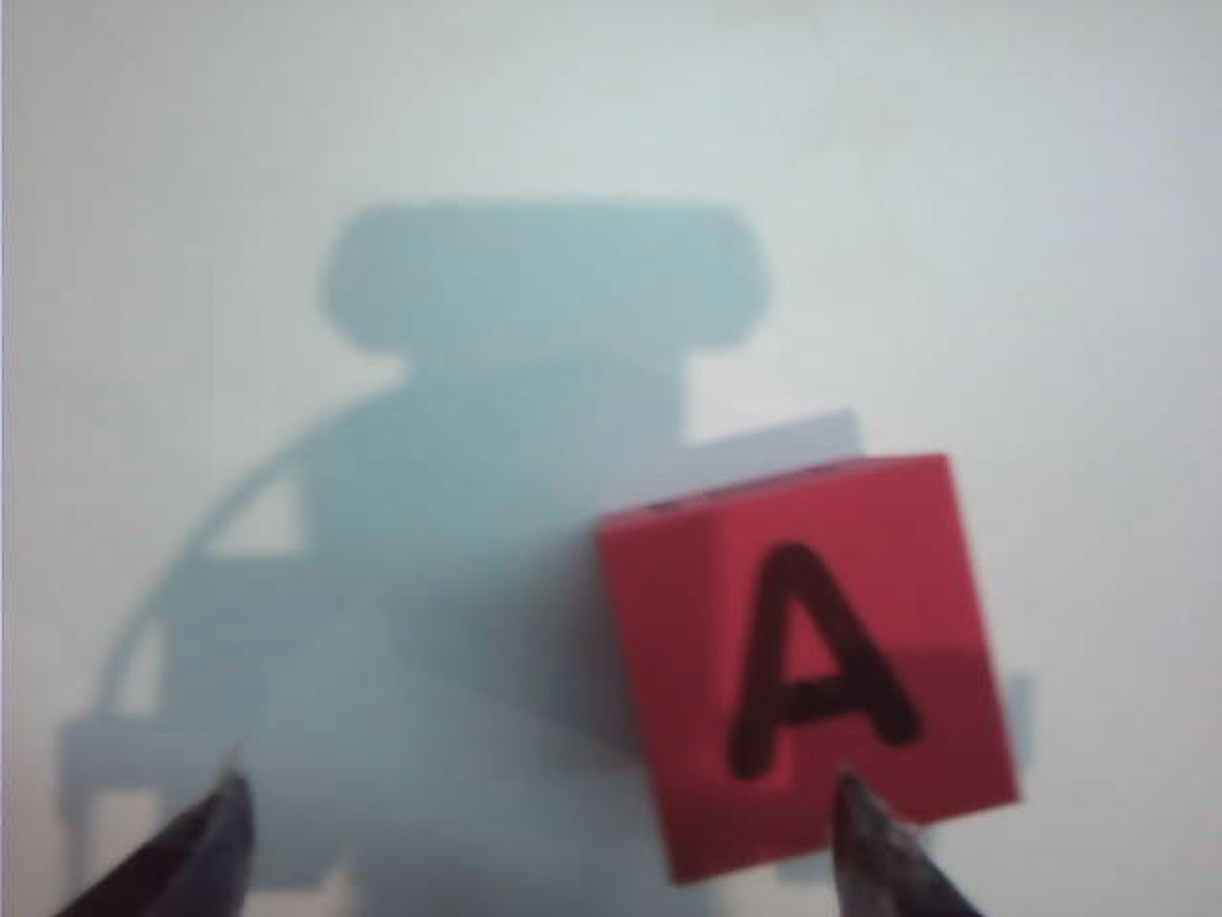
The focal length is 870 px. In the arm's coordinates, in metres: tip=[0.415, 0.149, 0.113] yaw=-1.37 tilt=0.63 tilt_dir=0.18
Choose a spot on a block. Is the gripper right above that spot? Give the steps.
Block: at (804, 640)
Going straight down, the gripper lands at: (576, 674)
Gap right in the picture ≈ 0.033 m
Gap up in the picture ≈ 0.014 m
Picture right, in the arm's axes = (cos(yaw), sin(yaw)) = (cos(-1.37), sin(-1.37)) = (0.199, -0.980)
Picture up, in the arm's axes = (-sin(yaw), cos(yaw)) = (0.980, 0.199)
Move = gap right · picture right + gap up · picture up = 0.033 · (0.199, -0.980) + 0.014 · (0.980, 0.199) = (0.020, -0.030) m
Target = tip + move = (0.415, 0.149) + (0.020, -0.030) = (0.435, 0.119) m
Length of the move = √(0.020² + (-0.030)²) = 0.036 m
Lined up (within 0.02 m)? 0.036 ≥ 0.02, so no
